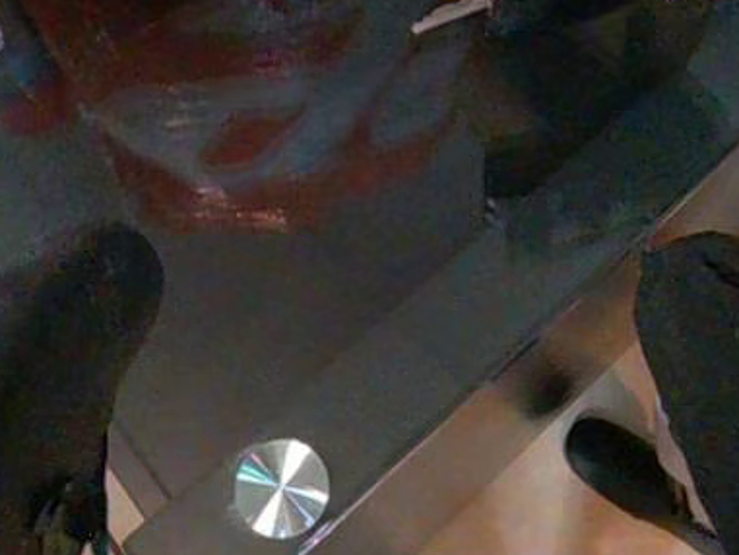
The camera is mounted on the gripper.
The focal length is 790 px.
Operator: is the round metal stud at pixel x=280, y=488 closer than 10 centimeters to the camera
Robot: nope
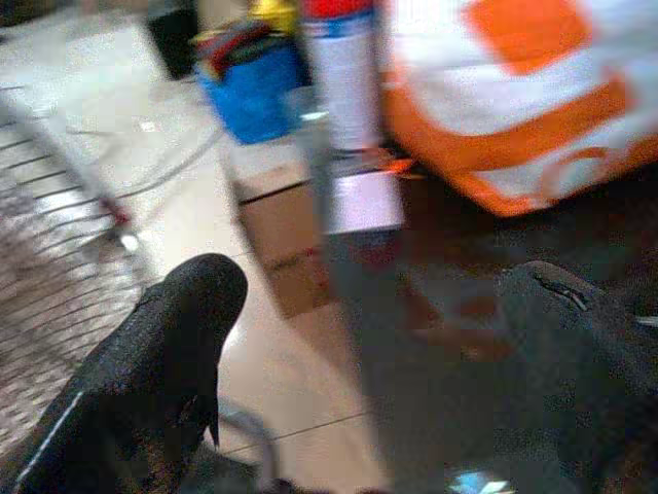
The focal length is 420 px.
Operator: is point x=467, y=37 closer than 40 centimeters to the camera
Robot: yep
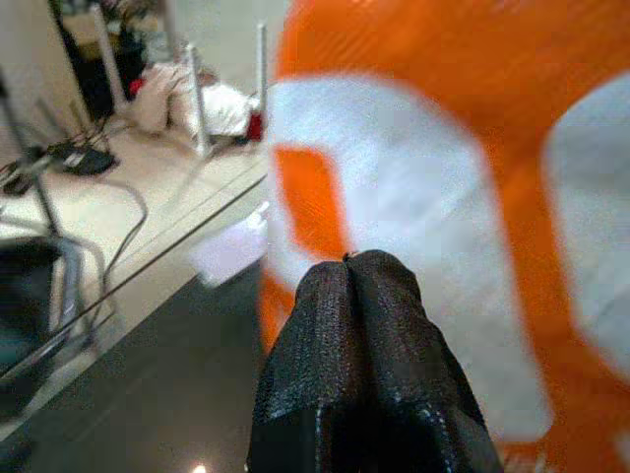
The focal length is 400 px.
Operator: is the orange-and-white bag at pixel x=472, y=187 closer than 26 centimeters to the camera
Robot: yep
